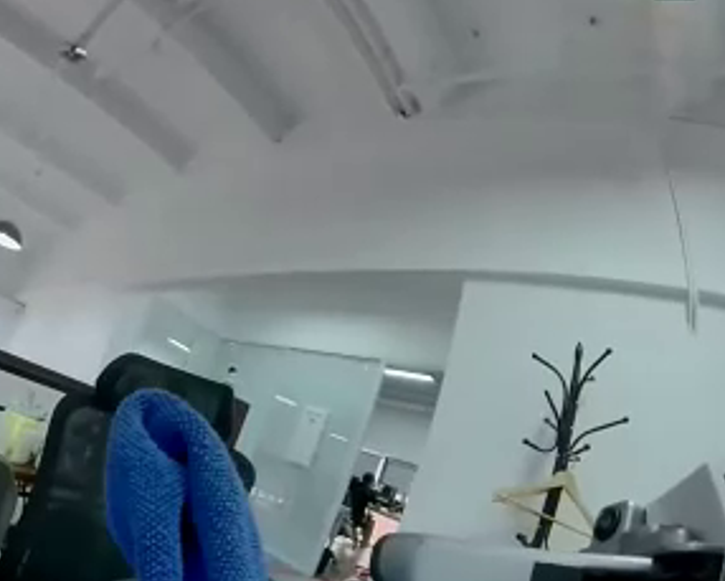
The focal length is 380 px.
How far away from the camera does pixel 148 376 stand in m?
0.823

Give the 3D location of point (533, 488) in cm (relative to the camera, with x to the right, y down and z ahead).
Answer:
(61.9, 61.6, 124.1)

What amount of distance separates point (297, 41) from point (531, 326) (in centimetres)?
239.0

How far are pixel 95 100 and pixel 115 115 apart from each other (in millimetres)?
253

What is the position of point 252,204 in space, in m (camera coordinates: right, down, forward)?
(-0.858, -0.732, 3.144)

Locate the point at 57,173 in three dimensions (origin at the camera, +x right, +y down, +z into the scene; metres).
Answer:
(-3.699, -1.787, 3.986)

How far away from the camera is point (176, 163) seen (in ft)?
12.912

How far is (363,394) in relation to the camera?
413.9 cm

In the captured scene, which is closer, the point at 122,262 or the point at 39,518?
the point at 39,518

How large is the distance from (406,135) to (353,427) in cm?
276.1

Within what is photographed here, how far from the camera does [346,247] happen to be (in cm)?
247.6

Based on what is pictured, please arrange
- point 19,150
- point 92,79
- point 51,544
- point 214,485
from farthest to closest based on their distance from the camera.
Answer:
point 19,150
point 92,79
point 51,544
point 214,485

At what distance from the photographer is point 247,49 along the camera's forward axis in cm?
281.4

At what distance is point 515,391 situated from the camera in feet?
5.629

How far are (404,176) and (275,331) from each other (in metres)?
2.879

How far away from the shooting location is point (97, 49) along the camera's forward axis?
8.952 ft

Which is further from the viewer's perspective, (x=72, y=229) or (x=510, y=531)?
(x=72, y=229)

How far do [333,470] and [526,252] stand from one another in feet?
9.464

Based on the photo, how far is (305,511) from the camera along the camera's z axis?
11.795 ft

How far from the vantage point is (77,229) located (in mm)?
5055

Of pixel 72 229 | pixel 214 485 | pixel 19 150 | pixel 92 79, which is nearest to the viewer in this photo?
pixel 214 485

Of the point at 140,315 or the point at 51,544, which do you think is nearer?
the point at 51,544

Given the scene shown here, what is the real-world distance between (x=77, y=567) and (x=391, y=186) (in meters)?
2.529
